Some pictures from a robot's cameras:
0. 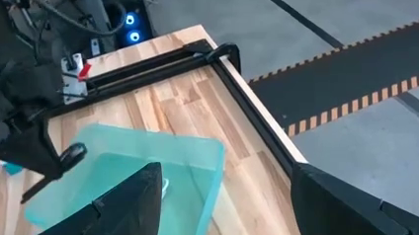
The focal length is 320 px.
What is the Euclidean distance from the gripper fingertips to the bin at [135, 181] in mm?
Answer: About 35 millimeters
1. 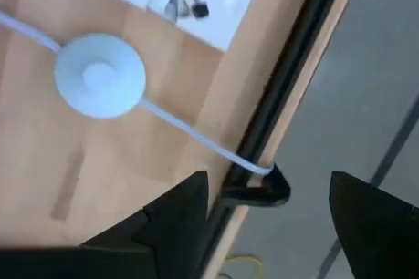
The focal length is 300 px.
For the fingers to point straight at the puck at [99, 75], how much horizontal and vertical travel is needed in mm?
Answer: Left by 126 millimeters and up by 20 millimeters
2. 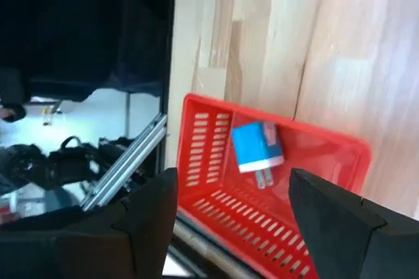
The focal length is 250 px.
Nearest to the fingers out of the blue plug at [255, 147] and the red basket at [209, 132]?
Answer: The blue plug
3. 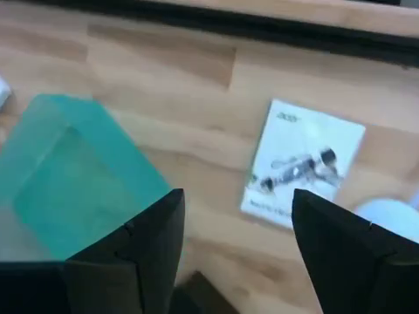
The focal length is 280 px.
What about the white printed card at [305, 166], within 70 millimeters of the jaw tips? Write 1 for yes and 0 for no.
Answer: 0
